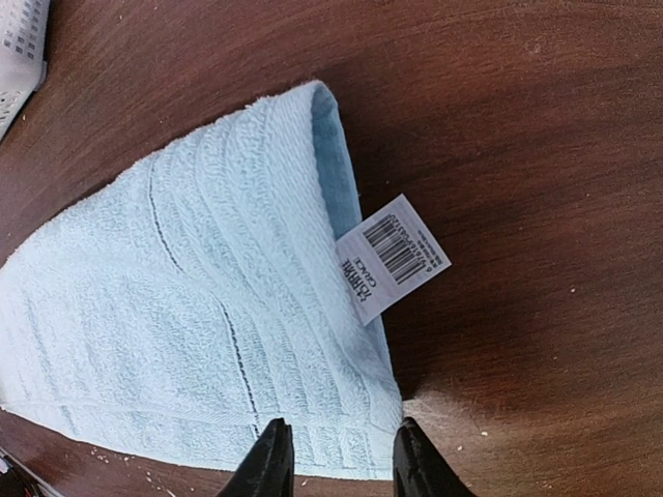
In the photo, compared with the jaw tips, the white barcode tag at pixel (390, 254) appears higher.
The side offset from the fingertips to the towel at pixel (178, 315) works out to 0.073 metres to the left.
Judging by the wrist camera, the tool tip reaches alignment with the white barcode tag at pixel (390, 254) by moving up.
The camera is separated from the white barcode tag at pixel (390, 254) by 0.119 metres.
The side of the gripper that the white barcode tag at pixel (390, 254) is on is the right.
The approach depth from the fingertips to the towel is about 0.058 metres.
